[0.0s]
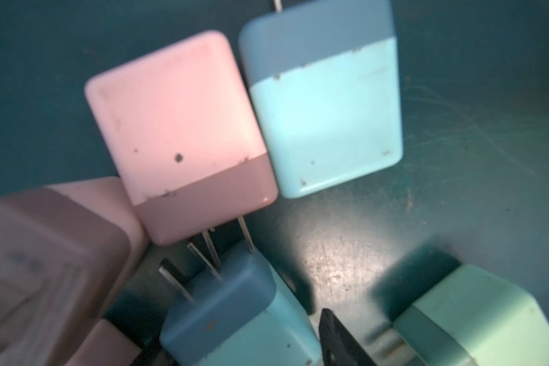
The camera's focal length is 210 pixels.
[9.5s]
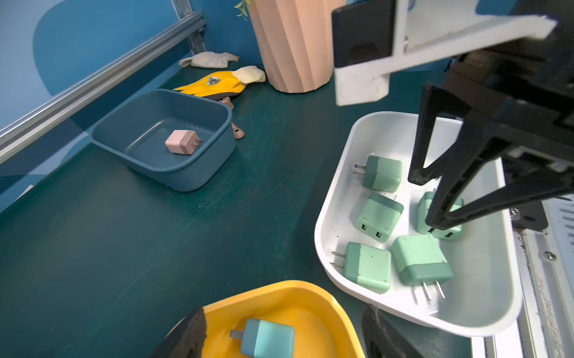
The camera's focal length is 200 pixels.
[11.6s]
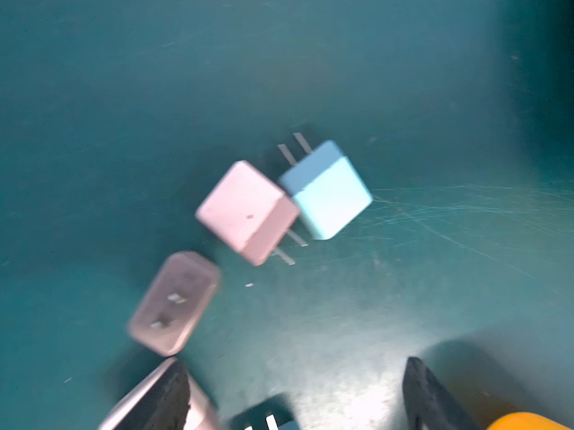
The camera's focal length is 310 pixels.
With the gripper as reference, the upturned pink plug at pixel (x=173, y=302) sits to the left.
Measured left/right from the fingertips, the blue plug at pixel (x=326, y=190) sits 1.7 cm to the right.
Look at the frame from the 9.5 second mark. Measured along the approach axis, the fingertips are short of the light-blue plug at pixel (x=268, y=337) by 3.6 cm.
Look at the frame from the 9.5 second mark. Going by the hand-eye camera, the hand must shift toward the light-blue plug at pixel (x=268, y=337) down.
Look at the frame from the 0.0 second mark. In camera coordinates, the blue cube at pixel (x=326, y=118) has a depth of 6.0 cm.
